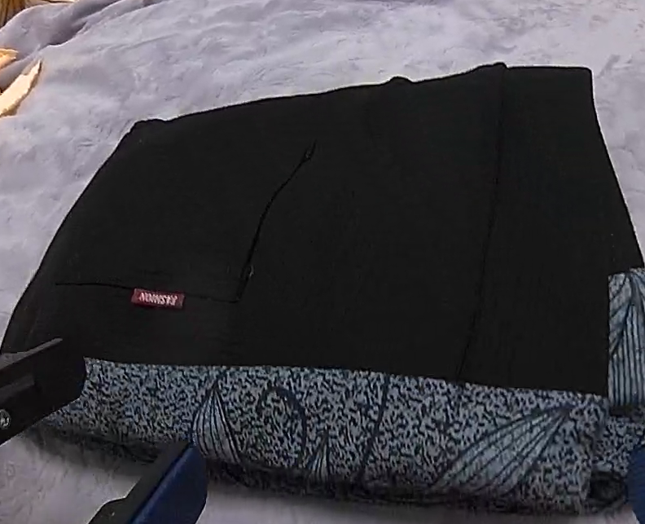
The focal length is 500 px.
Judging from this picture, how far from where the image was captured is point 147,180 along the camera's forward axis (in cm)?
23.1

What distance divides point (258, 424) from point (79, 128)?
14.88 inches

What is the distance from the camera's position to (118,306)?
0.576 feet

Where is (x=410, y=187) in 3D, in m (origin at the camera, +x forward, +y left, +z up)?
(0.180, -0.032, 0.028)

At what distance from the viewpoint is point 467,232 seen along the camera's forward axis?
16.0 centimetres

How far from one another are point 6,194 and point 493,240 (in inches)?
16.42

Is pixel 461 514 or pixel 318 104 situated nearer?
pixel 461 514

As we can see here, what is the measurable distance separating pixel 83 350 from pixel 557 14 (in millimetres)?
425

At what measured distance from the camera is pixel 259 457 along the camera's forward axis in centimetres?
14.1

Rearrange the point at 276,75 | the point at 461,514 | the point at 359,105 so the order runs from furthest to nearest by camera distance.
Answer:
the point at 276,75, the point at 359,105, the point at 461,514

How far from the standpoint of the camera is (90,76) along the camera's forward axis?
0.465m

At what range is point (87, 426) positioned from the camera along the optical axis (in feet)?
0.519

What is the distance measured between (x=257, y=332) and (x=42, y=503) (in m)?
0.140

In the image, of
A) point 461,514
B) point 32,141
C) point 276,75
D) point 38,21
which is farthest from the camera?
point 38,21

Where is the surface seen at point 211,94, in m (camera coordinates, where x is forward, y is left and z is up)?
(0.367, 0.089, 0.129)

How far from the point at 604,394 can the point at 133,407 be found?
0.473 feet

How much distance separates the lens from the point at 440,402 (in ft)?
0.406

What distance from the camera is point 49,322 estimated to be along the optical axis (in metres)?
0.182

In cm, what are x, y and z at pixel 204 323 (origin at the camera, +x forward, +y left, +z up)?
(16.4, 4.0, -2.0)

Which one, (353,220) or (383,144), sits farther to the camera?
(383,144)

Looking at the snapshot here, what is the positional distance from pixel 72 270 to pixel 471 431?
170mm

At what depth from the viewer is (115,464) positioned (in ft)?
0.622

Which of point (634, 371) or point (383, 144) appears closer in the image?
point (634, 371)
